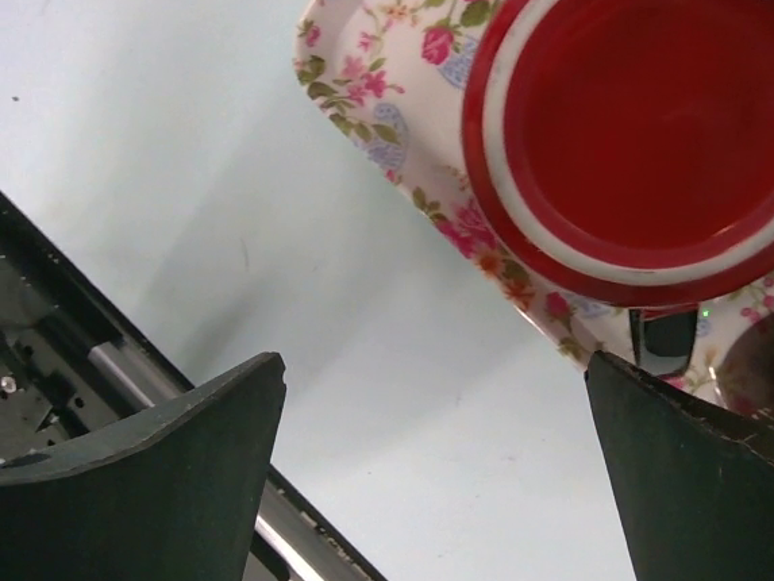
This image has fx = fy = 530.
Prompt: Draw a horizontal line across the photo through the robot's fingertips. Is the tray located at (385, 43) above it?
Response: yes

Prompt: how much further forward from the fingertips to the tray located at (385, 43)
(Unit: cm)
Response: 12.4 centimeters

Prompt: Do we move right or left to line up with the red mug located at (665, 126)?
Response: right

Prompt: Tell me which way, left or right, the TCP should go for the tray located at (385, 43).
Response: left

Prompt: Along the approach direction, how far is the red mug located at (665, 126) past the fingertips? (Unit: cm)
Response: 1.7 centimeters

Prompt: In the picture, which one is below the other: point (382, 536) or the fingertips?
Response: point (382, 536)

